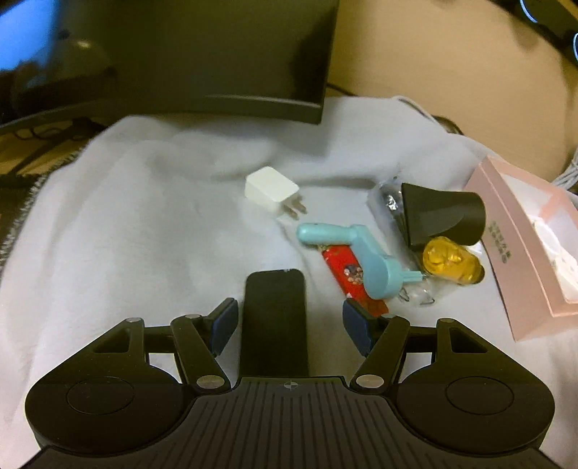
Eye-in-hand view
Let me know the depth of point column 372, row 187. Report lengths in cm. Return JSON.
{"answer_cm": 27.7}

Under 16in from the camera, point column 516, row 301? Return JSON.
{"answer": true}

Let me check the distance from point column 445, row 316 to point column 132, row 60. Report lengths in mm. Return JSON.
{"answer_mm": 358}

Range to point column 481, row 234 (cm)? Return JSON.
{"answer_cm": 18.6}

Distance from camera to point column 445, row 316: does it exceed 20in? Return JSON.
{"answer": false}

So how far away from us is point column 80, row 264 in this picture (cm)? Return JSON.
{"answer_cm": 13.9}

